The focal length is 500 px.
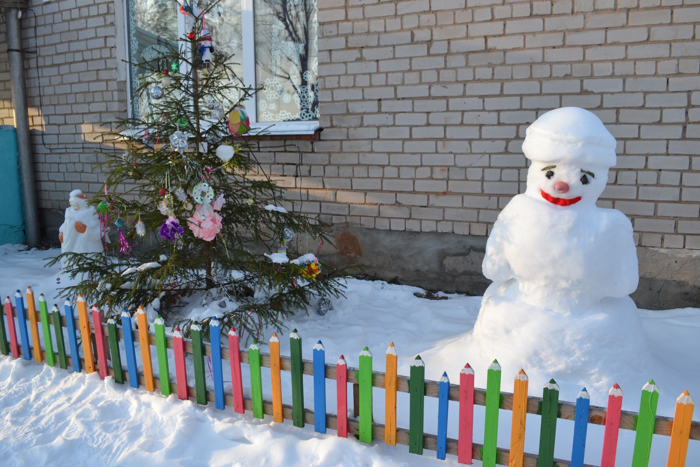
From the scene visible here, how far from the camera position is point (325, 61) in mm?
5227

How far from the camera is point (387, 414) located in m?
2.27

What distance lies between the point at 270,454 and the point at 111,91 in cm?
575

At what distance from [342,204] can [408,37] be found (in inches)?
70.5

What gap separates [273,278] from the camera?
3.38 metres

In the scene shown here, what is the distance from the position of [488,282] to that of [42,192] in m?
6.47

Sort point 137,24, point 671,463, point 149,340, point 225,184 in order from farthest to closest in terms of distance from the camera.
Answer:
point 137,24, point 225,184, point 149,340, point 671,463

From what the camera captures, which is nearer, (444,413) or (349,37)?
(444,413)

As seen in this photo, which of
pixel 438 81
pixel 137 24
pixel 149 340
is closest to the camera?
pixel 149 340

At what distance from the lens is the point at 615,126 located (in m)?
4.27

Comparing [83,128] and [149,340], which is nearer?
[149,340]

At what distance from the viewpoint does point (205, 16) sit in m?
5.96

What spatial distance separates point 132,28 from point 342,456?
6286mm

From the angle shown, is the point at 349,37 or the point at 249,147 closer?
the point at 249,147

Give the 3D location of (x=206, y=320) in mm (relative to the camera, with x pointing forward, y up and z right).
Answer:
(3186, -555, -914)

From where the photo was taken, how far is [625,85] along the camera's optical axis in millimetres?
4191

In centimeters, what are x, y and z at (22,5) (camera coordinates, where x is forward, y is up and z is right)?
(677, 309, -444)

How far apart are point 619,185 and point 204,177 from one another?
3.49 metres

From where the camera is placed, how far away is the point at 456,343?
10.1 feet

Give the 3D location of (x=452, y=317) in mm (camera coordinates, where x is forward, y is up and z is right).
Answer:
(4195, -707, 863)

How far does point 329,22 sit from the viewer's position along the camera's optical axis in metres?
5.13

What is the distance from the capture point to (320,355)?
2.31 m

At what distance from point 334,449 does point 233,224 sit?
8.24 feet
